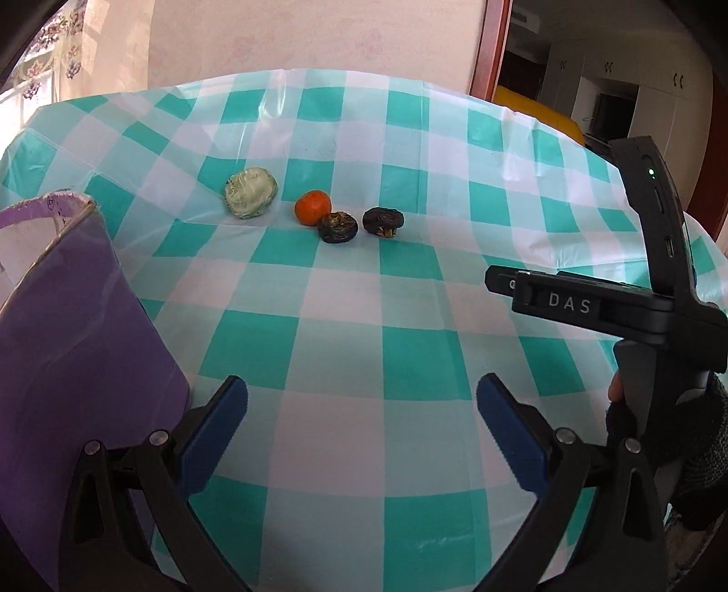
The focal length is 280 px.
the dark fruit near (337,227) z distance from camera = 25.0 centimeters
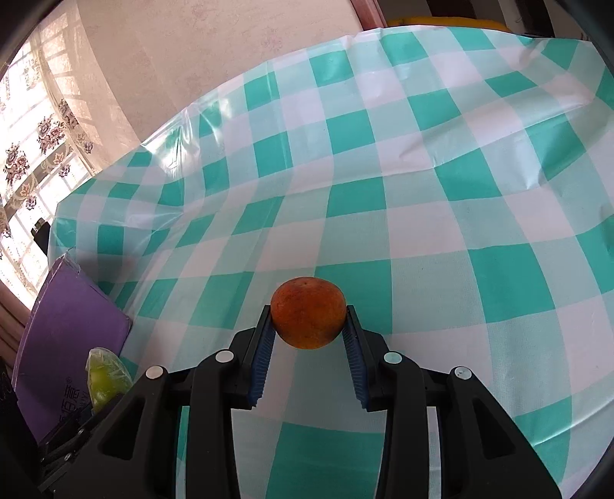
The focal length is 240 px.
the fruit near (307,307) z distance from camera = 10.3 centimeters
